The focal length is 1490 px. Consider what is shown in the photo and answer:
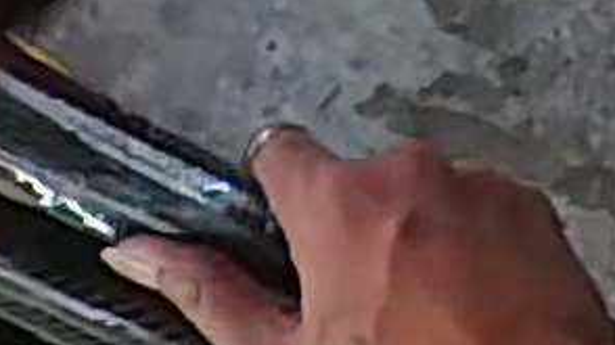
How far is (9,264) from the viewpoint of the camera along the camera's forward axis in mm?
424

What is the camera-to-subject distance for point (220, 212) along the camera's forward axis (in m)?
0.407

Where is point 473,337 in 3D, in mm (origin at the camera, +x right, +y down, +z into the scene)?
(40, 39, 359)

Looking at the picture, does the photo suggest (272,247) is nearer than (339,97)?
Yes

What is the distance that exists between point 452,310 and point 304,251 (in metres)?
0.043

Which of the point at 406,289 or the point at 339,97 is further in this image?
the point at 339,97

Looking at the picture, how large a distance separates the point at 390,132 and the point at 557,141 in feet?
0.441

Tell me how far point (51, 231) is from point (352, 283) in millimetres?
101

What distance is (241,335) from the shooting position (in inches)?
15.63

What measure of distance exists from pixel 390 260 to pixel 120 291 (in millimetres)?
92

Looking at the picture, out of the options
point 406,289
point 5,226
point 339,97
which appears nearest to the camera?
point 406,289

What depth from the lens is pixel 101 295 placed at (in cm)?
42.4

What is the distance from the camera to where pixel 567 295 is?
1.262 ft

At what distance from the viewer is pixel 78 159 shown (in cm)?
41.2

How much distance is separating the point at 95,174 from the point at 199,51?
0.828 m

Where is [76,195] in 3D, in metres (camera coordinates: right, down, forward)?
(-0.064, 0.006, 0.413)

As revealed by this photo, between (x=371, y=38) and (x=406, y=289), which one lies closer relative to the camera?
(x=406, y=289)

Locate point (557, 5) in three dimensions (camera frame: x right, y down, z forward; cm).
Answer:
(20.3, -13.6, 121.2)

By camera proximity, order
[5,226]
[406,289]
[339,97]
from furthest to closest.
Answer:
[339,97]
[5,226]
[406,289]

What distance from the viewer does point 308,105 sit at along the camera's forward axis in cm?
122.1

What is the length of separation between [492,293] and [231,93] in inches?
34.33

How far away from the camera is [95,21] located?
4.137 ft

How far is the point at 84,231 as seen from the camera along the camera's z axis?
421 mm
